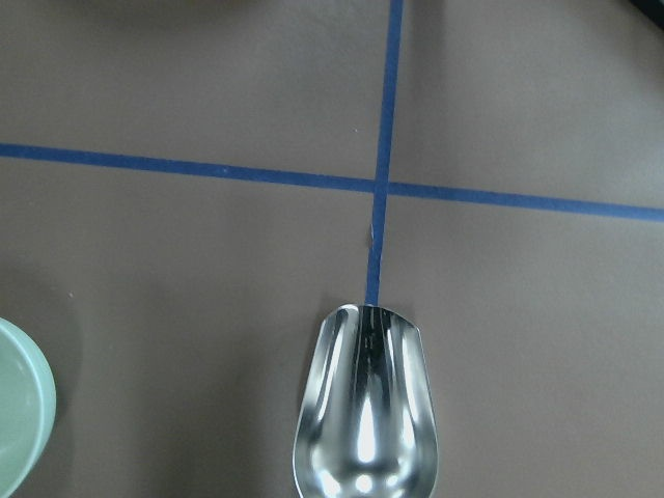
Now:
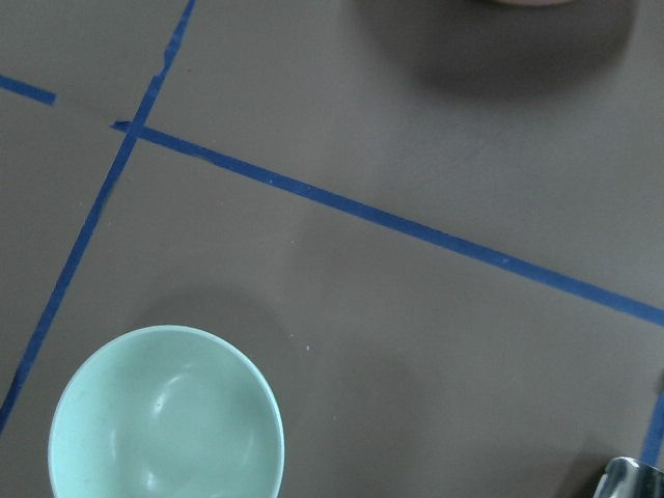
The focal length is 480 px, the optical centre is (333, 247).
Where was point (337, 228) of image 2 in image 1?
[69, 180]
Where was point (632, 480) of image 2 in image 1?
[353, 320]
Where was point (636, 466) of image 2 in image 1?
[355, 308]
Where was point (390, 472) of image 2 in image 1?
[169, 375]
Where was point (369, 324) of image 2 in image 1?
[120, 257]
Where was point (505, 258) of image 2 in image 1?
[225, 169]
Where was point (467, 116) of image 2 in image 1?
[163, 50]
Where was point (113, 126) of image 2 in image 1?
out of view
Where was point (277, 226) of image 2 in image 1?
[12, 193]
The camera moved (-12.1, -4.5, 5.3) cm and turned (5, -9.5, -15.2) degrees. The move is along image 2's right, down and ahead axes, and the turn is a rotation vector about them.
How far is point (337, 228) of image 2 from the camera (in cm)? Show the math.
In image 1: (69, 180)
Lens distortion: small
Without the rotation = (69, 180) rotated by (-5, 9.5, 15.2) degrees = (185, 174)
Shift in x = 185 - 337 = -152 px
Pixels from centre = 185 - 333 = -148 px
Depth = (focal length * move right - pixels from centre * move ahead) / shift = (480 * (-12.1) - (-148) * 5.3) / (-152) = (-5808 - (-784.4)) / (-152) = -5023.6 / (-152) = 33.1 cm
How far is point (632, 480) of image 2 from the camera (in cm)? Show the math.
In image 1: (353, 320)
Lens distortion: small
Without the rotation = (353, 320) rotated by (-5, 9.5, 15.2) degrees = (408, 378)
Shift in x = 408 - 632 = -224 px
Pixels from centre = 408 - 333 = 75 px
Depth = (focal length * move right - pixels from centre * move ahead) / shift = (480 * (-12.1) - 75 * 5.3) / (-224) = (-5808 - 397.5) / (-224) = -6205.5 / (-224) = 27.7 cm
